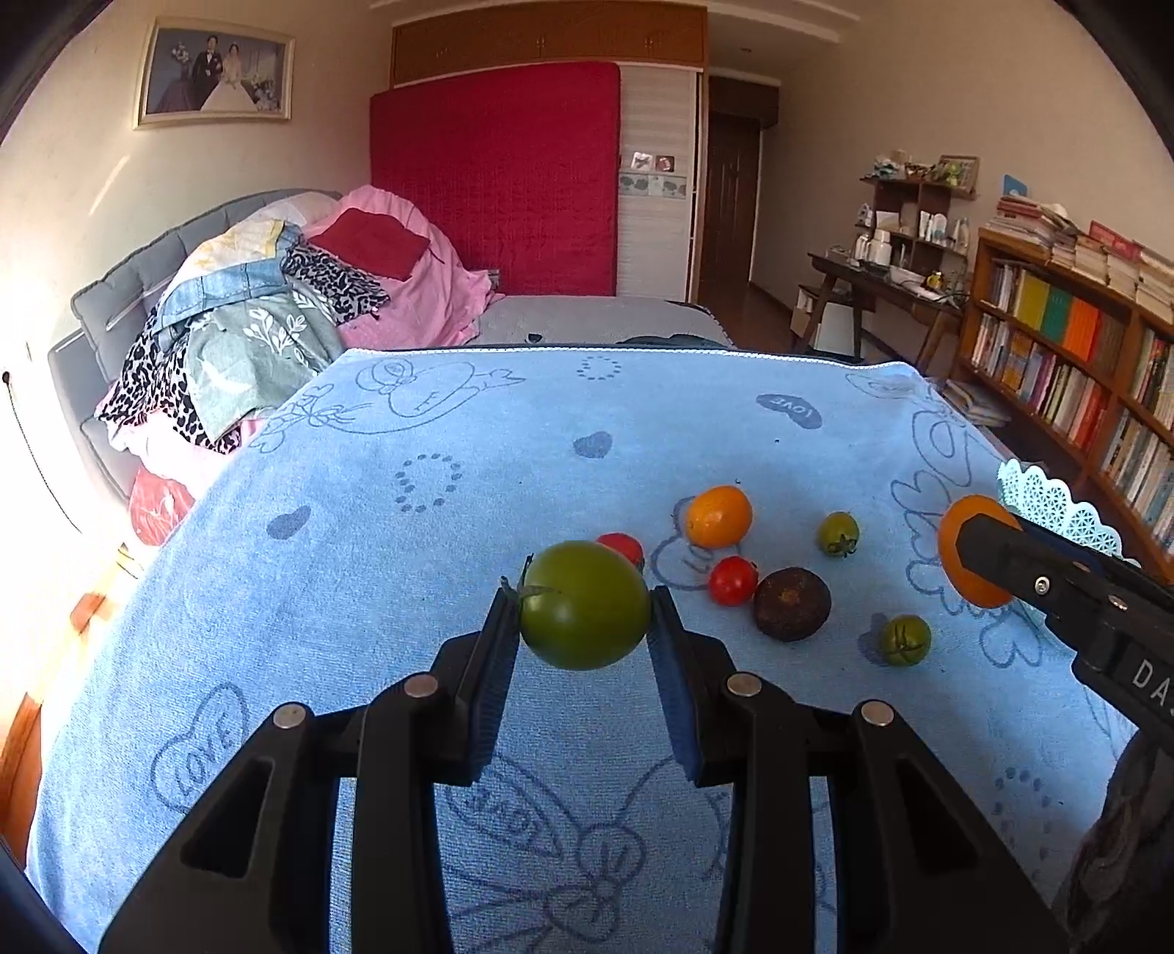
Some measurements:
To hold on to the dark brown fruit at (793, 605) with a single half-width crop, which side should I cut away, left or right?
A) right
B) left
B
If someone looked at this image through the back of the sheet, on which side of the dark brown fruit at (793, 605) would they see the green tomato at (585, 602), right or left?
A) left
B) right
B
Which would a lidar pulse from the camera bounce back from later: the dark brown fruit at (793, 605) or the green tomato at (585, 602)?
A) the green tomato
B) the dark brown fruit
B
